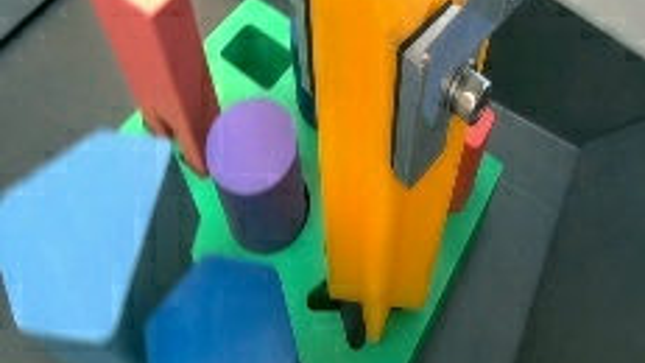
Is the width of the purple cylinder above 2.7 inches?
A) Yes B) No
B
Depth estimate for the purple cylinder, please.
A) 9.2 inches B) 18.6 inches
A
